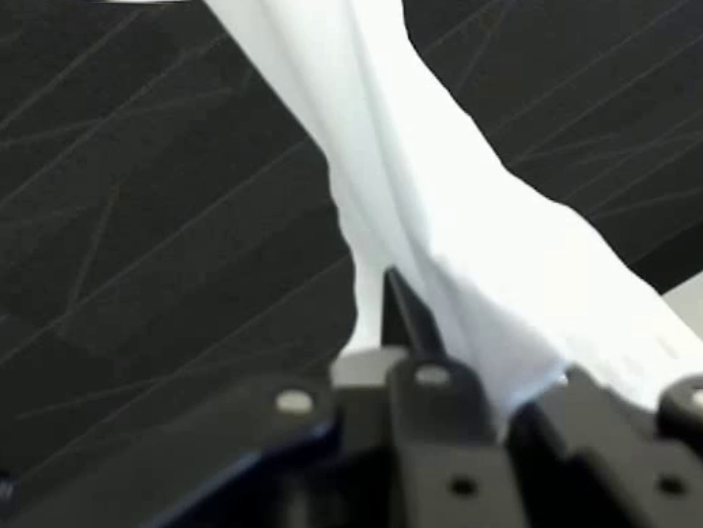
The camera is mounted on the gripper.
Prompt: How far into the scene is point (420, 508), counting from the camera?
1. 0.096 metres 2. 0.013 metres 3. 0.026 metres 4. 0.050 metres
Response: 1

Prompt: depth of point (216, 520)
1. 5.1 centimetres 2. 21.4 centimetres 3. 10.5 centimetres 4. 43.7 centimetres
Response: 3

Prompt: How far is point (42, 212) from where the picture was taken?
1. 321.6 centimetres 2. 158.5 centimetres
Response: 2

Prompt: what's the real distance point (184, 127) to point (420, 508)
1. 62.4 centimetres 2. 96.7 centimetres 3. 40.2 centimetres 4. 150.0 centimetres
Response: 4

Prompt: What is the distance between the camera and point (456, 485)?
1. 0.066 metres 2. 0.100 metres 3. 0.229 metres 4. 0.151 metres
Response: 2

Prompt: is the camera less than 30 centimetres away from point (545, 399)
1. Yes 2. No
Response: 1

